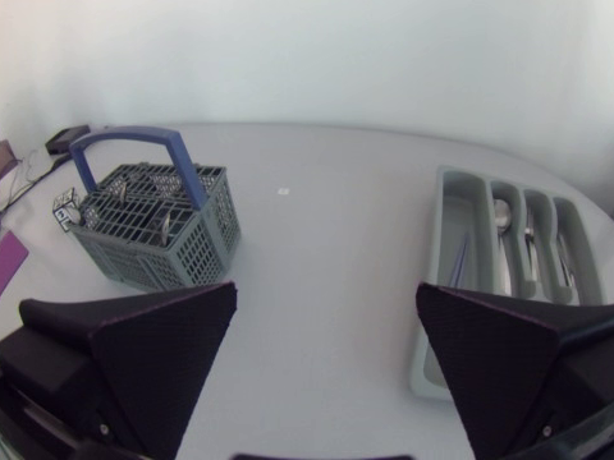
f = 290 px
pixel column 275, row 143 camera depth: 63.3 cm
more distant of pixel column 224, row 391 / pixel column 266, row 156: pixel column 266, row 156
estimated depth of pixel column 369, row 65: 55.7 cm
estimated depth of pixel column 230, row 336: 32.2 cm
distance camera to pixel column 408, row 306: 33.2 cm
